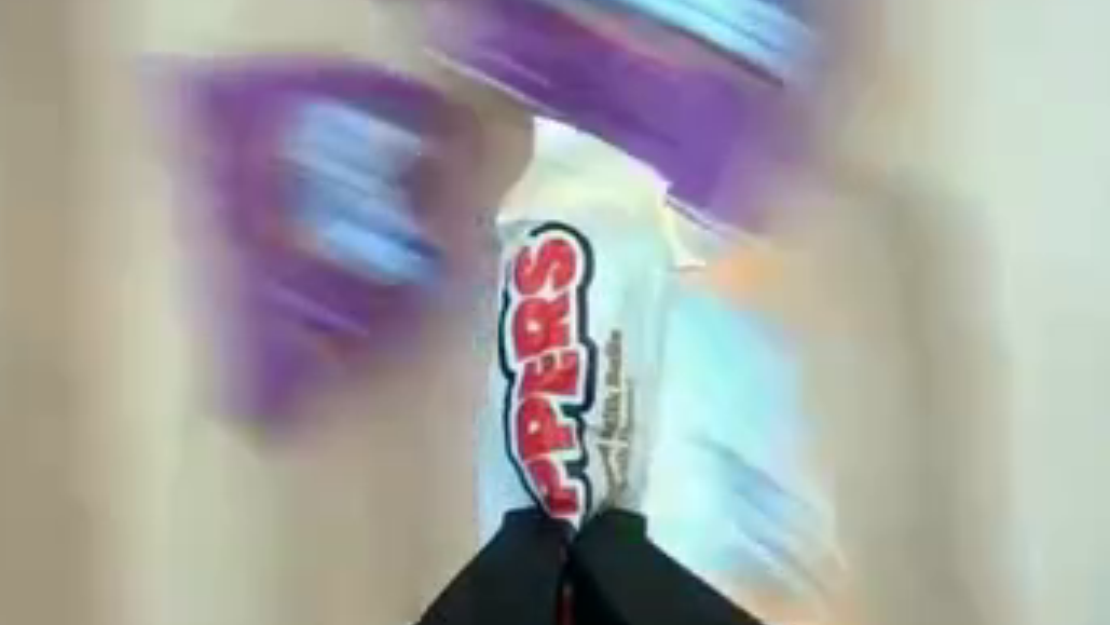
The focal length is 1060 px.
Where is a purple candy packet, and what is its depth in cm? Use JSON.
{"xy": [318, 131], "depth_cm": 22.6}
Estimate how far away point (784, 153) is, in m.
0.223
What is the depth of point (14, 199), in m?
0.226
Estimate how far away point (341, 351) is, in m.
0.219
